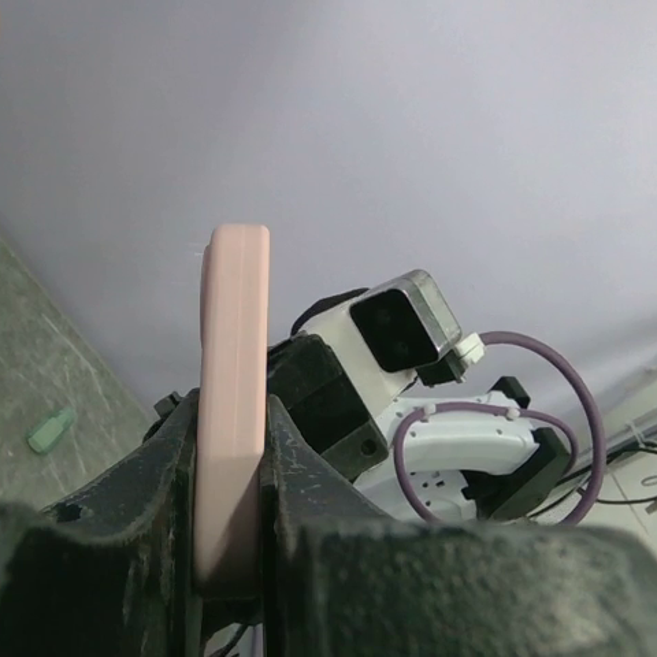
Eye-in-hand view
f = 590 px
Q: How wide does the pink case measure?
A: 12 millimeters
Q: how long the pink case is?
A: 68 millimeters
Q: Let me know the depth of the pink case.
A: 112 millimeters
